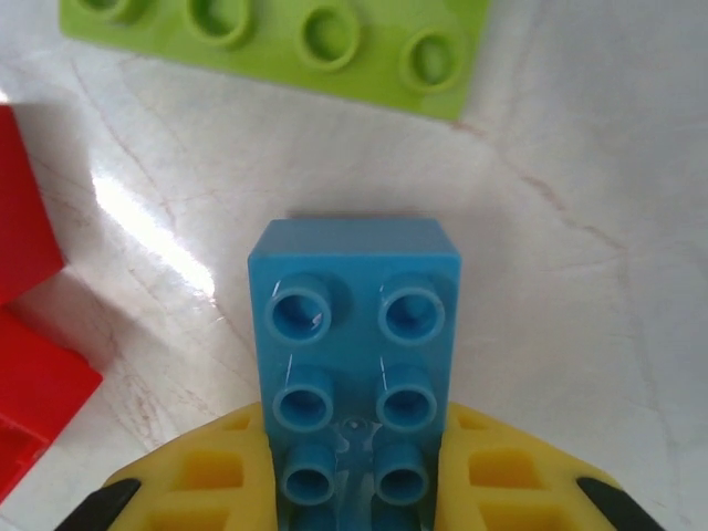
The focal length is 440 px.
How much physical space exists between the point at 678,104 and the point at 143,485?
0.112 metres

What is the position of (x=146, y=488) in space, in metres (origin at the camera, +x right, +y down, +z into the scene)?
(-0.029, 0.031, 0.061)

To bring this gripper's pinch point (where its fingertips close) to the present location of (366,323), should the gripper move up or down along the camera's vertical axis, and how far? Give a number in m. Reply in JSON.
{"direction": "up", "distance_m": 0.026}

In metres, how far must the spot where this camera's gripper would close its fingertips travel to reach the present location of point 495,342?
0.036

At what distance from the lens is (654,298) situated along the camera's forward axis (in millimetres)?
95

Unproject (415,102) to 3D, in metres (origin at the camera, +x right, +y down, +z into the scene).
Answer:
(0.011, -0.027, 0.070)

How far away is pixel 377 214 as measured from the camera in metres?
0.086

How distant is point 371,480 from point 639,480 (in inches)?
3.29

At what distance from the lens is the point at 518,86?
0.258 feet

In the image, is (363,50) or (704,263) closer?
(363,50)

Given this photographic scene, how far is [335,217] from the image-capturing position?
0.086m

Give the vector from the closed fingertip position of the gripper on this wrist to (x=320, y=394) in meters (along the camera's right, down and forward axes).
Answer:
(-0.006, -0.015, -0.026)

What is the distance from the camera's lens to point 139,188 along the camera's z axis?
82 mm

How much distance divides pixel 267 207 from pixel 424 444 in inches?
2.04

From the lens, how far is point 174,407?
0.100 metres

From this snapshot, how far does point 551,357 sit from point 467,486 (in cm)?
5.0

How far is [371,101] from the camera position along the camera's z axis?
0.070 meters

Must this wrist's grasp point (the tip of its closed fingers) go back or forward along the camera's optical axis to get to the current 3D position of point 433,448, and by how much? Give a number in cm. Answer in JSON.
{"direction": "back", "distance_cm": 1.8}

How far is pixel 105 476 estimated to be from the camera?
0.106 metres

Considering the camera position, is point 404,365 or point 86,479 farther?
point 86,479

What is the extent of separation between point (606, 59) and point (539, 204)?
0.091 feet

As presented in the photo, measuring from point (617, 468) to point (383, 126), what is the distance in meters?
0.106

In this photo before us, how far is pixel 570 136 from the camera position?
82mm

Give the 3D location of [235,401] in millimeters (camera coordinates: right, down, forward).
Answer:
(-26, 31, 100)
